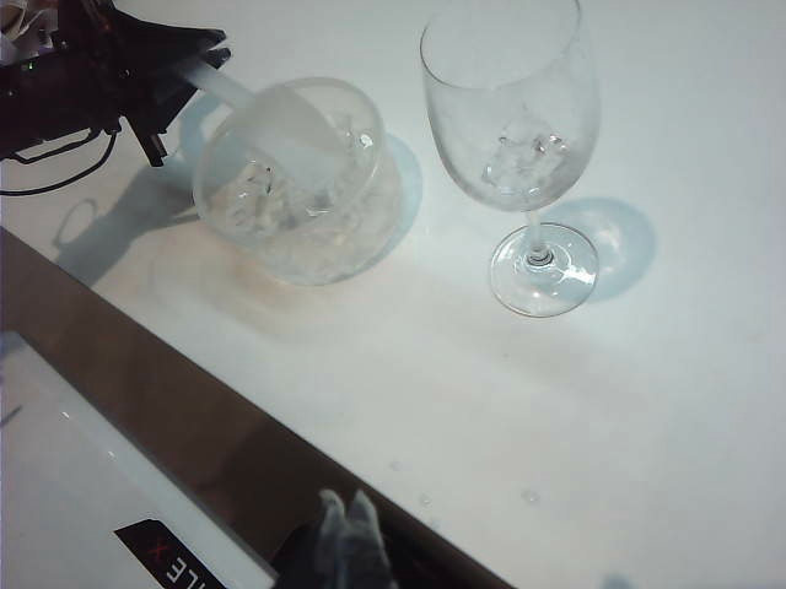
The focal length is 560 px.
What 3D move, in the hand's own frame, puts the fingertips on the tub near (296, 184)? Left by 8.3 cm, down by 8.1 cm, forward by 37.1 cm.
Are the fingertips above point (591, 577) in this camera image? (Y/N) Y.
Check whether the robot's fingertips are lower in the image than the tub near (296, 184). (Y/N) Y.
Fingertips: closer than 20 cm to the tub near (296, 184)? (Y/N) N.
